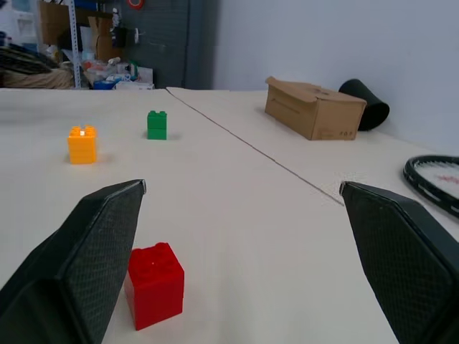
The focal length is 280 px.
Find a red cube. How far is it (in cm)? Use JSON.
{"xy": [155, 284], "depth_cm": 15.8}
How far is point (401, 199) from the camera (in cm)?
7.4
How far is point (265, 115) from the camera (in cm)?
66.1
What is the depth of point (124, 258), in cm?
8.0
